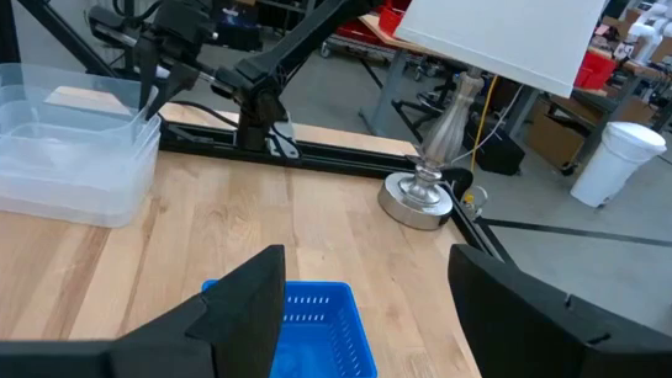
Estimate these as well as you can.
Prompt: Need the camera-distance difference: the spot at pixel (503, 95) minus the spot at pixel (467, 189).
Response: ~233 cm

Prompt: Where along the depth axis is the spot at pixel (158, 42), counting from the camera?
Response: ~46 cm

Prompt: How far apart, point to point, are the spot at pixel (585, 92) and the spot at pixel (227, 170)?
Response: ~294 cm

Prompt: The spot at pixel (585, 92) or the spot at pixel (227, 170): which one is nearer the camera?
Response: the spot at pixel (227, 170)

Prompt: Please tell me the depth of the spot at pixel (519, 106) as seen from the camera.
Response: ~299 cm

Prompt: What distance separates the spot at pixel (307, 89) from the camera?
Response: ~327 cm

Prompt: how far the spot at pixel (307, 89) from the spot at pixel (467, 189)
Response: ~267 cm

